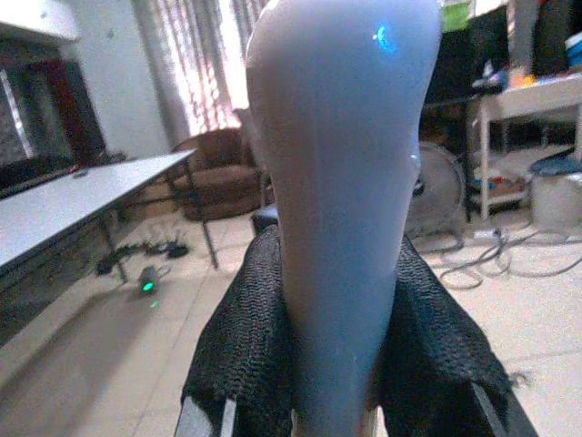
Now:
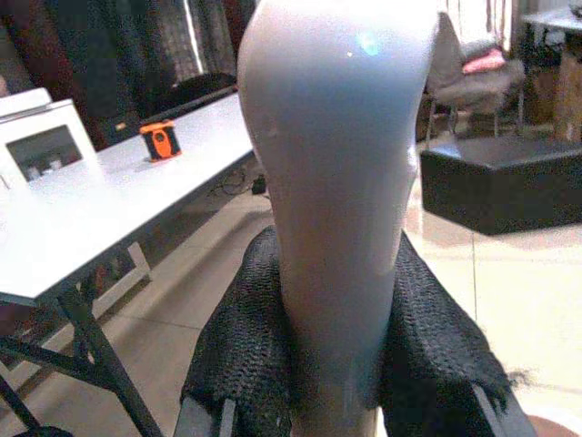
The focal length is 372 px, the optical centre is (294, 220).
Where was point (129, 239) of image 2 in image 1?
out of view
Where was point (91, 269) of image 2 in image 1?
out of view
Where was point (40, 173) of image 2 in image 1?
out of view
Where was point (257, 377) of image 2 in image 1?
on the gripper
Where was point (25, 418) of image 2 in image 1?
out of view
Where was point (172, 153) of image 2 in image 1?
out of view
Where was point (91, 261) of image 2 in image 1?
out of view
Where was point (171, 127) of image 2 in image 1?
out of view
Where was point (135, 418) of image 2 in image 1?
out of view
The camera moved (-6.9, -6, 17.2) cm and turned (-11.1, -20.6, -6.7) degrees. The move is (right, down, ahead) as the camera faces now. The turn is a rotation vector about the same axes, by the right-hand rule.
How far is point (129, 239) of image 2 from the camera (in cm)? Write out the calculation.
Same point in image 1: out of view, so can't triangulate
Depth by eye ≈ 52.1 cm
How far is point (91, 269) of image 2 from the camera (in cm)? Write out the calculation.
Same point in image 1: out of view, so can't triangulate
Depth by eye ≈ 47.2 cm
